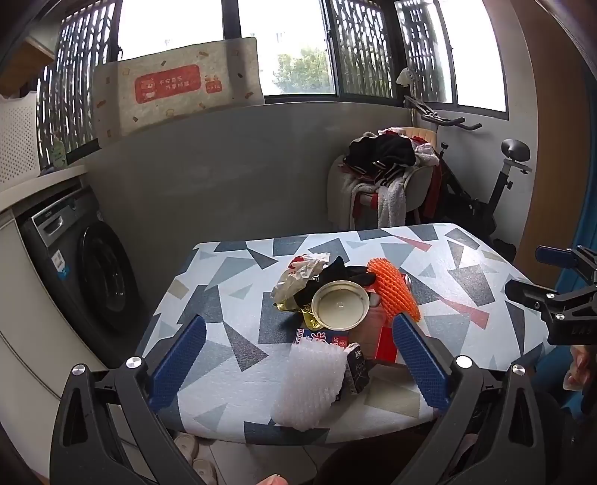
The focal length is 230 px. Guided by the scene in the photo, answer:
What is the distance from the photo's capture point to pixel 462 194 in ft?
3.416

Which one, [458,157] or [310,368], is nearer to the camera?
[310,368]

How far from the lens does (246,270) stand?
1.952 ft

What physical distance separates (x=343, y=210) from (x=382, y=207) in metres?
0.300

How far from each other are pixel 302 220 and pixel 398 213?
24.95 inches

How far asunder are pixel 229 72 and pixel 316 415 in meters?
1.493

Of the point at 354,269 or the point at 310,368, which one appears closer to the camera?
the point at 310,368

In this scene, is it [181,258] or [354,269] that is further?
[181,258]

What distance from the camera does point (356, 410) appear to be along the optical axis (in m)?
0.254

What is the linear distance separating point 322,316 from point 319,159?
3.902 feet

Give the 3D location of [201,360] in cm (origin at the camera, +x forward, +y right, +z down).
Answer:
(35.1, -17.1, 20.1)

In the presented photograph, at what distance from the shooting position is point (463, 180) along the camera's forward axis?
4.310 feet

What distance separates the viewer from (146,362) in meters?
0.065

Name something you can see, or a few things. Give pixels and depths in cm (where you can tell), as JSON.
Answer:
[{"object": "patterned table", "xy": [466, 284], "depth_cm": 42.7}, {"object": "orange foam net", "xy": [391, 289]}, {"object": "white foam net", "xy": [309, 386]}, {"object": "small dark carton", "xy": [357, 368], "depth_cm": 26.9}, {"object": "washing machine", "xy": [93, 272]}, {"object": "round cream lid", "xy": [340, 304], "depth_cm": 36.7}]

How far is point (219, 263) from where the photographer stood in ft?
2.082

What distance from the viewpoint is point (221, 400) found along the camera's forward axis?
0.927 feet

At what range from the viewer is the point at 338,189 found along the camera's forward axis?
4.341 ft

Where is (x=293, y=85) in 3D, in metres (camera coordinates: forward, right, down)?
(1.247, -0.025, -1.078)
